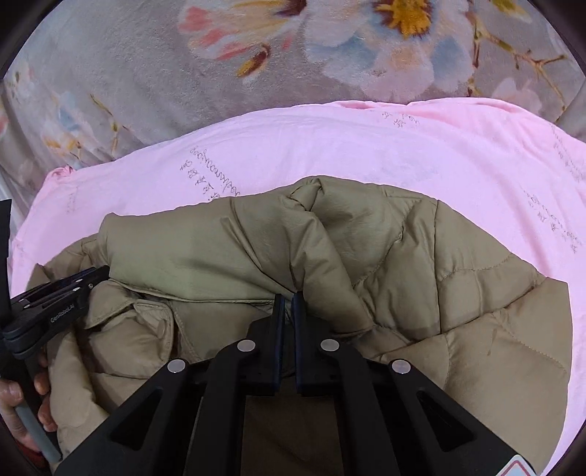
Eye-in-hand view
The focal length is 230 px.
The range from the camera to pixel <379, 307> is 0.09 metres.
From the camera's viewpoint, the farther of pixel <214, 222> and pixel <141, 184> is pixel <141, 184>.
Of pixel <304, 83> and pixel <128, 356>, nearest the camera position is pixel <128, 356>.
In camera coordinates, pixel <269, 289> has a depth of 0.11 metres.
The vector from pixel <147, 324> to pixel <379, 307> has a length of 0.13 metres.
The camera sees pixel <147, 324> at a depth of 0.11 metres.
